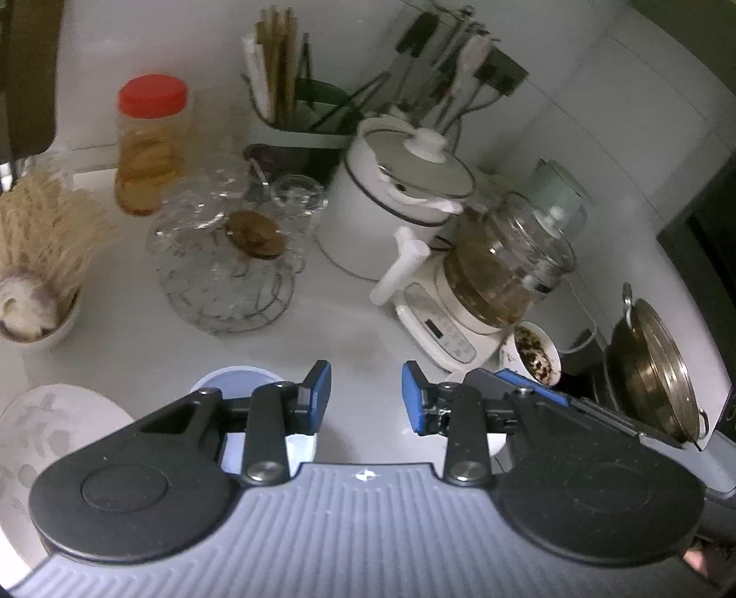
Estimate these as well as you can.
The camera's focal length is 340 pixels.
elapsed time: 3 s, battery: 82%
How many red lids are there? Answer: There is one red lid.
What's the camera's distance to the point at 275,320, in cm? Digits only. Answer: 40.3
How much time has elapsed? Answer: 3 s
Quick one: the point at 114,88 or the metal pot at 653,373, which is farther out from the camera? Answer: metal pot at 653,373
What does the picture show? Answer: A robot gripper reaches over a white kitchen counter holding a plate, a jar, glassware, pots and utensils.
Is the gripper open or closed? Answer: It is open.
